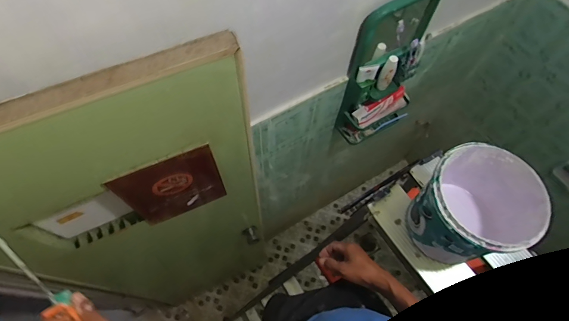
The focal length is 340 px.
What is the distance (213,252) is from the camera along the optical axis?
2342mm

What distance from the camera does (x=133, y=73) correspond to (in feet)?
1.57

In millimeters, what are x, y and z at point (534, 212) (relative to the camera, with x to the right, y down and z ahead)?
(405, 84, 552)

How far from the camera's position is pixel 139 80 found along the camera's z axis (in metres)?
0.47

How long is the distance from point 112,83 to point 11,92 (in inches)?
7.41

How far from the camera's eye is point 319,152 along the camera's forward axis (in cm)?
153.9

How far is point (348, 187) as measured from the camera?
260.1cm

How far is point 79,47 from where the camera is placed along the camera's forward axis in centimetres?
53.4

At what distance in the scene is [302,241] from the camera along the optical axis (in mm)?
2474

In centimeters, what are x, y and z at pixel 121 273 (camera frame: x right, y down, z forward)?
(-101.7, 70.3, 212.1)

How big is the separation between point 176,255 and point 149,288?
255 mm

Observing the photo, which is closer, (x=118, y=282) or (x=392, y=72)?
(x=392, y=72)

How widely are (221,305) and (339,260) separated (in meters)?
1.83

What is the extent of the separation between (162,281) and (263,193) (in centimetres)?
113.0

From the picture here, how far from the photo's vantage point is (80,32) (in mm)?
521

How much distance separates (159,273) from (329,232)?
1.18 meters

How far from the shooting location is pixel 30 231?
0.75 meters

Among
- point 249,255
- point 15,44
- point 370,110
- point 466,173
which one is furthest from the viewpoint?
point 249,255

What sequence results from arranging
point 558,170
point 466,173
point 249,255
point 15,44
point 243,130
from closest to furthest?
point 15,44
point 466,173
point 243,130
point 558,170
point 249,255

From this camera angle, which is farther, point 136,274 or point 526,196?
point 136,274

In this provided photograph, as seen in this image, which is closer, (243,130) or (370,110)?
(243,130)

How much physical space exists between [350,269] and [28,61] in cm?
61.7

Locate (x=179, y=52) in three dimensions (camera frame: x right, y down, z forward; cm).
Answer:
(-15.7, -16.1, 50.6)
